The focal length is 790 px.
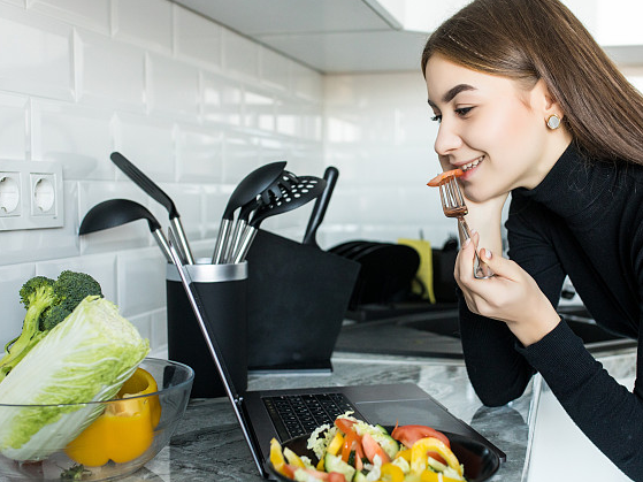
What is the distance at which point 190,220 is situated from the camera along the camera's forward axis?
4.98 ft

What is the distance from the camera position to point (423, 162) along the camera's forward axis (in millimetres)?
2214

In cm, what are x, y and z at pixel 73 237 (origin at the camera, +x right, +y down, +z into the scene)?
(-35, 0, 115)

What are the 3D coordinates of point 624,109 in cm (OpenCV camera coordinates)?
(38, -16, 97)

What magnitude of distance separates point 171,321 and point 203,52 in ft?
2.02

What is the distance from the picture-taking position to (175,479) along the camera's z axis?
32.8 inches

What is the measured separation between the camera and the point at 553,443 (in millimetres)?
1328

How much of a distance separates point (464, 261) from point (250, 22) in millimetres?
921

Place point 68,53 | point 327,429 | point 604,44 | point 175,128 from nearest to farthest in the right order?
point 327,429 < point 68,53 < point 175,128 < point 604,44

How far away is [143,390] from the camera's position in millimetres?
877

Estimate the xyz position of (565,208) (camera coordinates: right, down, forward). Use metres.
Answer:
(0.33, -0.04, 1.07)

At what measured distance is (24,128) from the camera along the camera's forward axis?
104 centimetres

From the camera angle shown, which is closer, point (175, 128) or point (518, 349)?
point (518, 349)

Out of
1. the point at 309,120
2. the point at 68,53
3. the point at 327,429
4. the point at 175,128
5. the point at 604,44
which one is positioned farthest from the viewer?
the point at 309,120

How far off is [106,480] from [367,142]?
1569 mm

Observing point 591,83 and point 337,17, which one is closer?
point 591,83

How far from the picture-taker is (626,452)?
0.87 m

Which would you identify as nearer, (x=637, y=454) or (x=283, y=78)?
(x=637, y=454)

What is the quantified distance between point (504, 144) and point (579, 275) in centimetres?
29

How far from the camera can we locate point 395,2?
5.16ft

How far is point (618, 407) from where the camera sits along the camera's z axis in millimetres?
866

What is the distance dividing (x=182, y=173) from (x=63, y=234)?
0.38 metres

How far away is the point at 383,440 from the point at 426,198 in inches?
58.7
